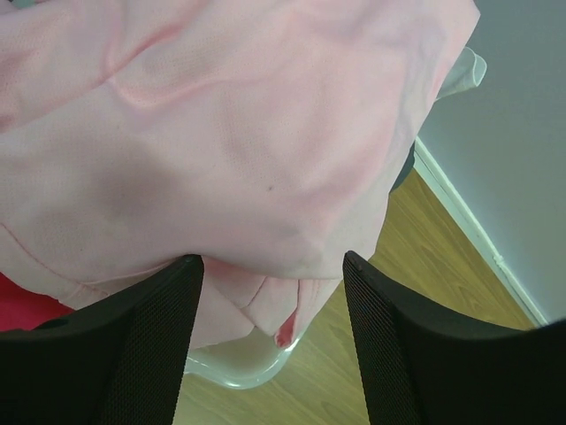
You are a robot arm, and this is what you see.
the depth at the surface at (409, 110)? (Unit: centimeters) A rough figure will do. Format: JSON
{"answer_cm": 22}
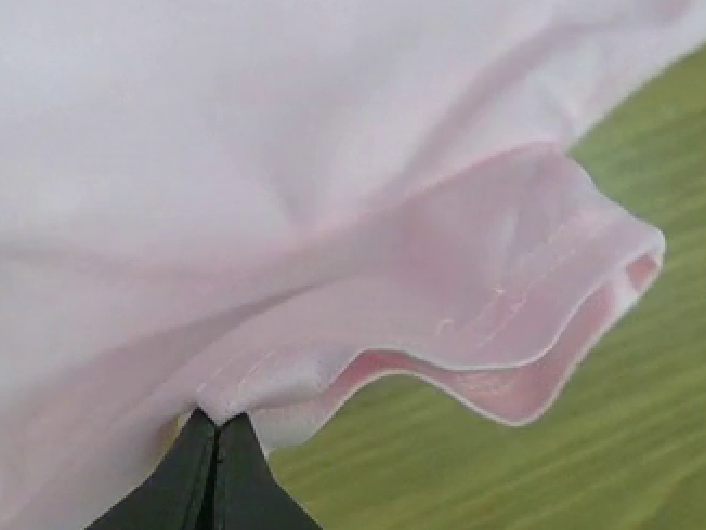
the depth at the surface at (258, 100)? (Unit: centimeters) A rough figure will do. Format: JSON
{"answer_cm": 22}
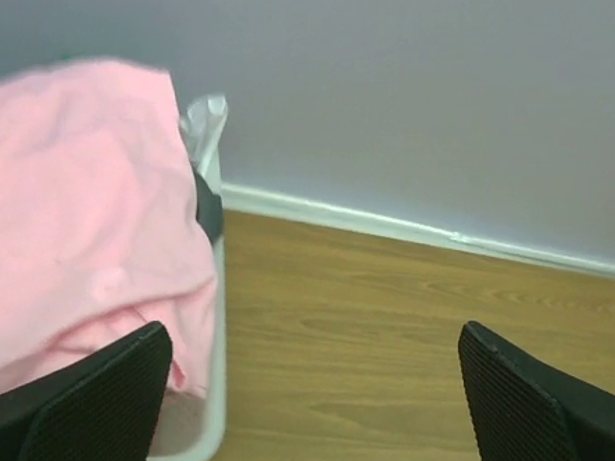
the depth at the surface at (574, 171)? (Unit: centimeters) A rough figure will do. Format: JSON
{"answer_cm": 64}
